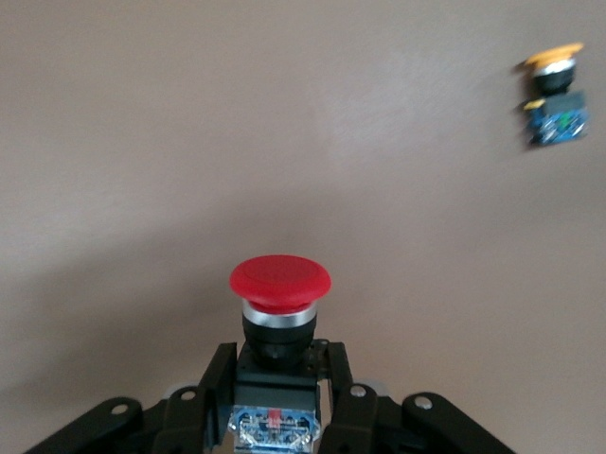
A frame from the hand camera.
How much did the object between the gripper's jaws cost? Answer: I can't tell from the photo.
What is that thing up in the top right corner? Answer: It looks like a push button with a yellow-orange cap, mounted on a dark body with a blue lower part.
Is the surface at [570, 265] at less than 200mm from the camera? Answer: no
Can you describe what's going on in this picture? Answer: A black gripper at the bottom of the picture is holding a push button with a red mushroom-shaped cap. Another button with a yellow-orange cap sits off to the upper right. The background is a plain, greyish-beige surface with soft shadows.
Compare the depth of the orange-capped button at [551, 96] and the red cap at [281, 283]. Which is farther? Answer: the orange-capped button
